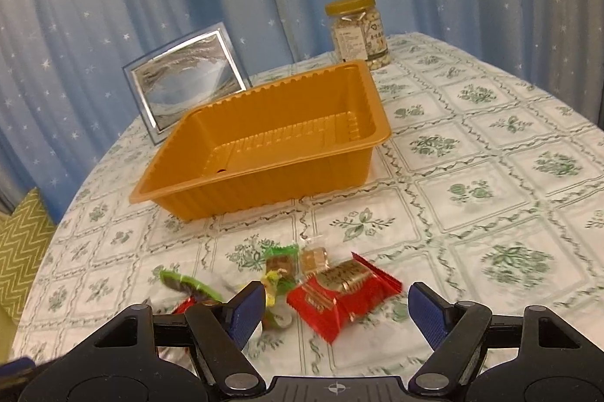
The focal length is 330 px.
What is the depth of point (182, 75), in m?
0.52
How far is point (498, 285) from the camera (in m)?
0.20
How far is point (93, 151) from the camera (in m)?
0.83
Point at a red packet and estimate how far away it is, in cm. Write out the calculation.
Pixel: (340, 294)
Edge pixels: (327, 269), (361, 316)
Size in the image = √((361 − 327)² + (316 − 269)²) = 58 px
Actual size ≈ 3.7 cm
Depth = focal length × actual size / size in the image = 330 × 3.7 / 58 = 21.1 cm
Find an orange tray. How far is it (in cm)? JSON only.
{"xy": [304, 133], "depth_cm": 42.1}
